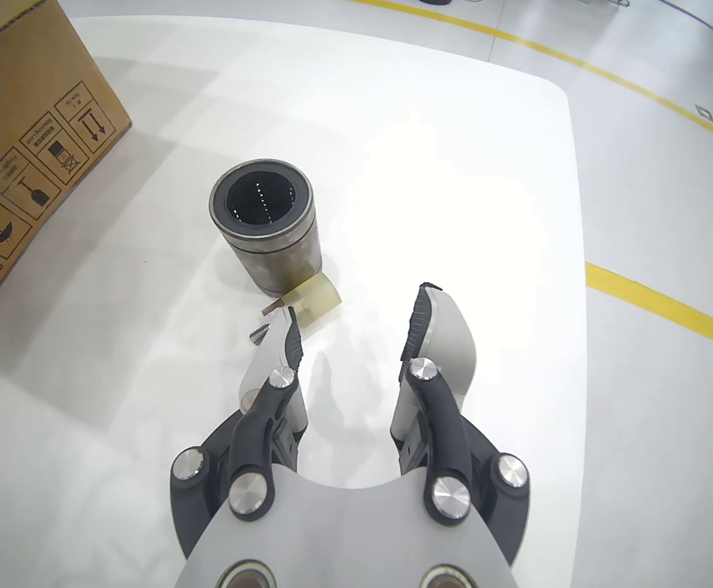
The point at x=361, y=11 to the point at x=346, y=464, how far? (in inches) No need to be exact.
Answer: 89 inches
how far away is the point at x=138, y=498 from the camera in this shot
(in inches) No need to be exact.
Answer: 6 inches
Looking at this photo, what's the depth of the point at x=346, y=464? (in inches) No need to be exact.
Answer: 6 inches
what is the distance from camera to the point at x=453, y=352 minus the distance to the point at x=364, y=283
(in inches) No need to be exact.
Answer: -4 inches
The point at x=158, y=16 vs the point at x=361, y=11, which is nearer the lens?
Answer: the point at x=158, y=16
